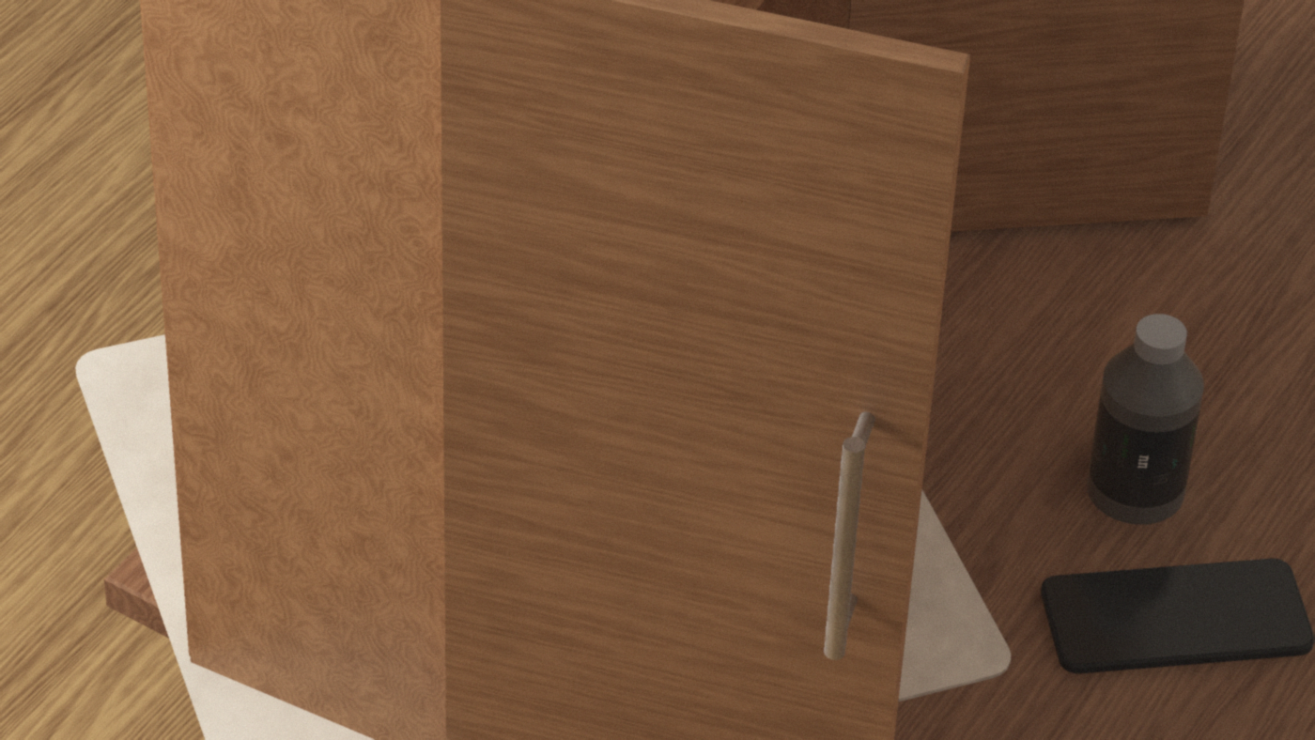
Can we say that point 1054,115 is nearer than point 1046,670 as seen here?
No

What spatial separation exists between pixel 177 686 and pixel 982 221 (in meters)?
1.085

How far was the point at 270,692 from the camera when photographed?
2.356 meters

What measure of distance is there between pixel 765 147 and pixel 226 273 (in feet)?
1.164

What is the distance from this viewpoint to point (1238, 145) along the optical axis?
273.8 cm

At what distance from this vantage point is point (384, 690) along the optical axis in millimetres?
2302

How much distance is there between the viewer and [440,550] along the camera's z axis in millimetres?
2196

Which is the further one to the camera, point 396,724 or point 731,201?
point 396,724

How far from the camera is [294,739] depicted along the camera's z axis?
233.5cm

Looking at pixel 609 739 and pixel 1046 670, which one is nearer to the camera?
pixel 609 739

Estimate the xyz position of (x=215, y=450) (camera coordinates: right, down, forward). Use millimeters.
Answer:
(-243, 44, 2233)

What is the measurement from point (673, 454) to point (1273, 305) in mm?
679

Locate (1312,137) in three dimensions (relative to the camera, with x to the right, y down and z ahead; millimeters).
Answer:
(443, -157, 2746)

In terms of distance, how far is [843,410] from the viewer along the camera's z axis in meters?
2.021

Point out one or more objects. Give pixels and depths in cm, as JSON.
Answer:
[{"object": "phone", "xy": [1176, 615], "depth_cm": 241.8}]

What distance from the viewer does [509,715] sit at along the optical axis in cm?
225.6

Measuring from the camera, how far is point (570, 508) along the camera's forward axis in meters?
2.127

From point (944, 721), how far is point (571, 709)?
25.0 centimetres
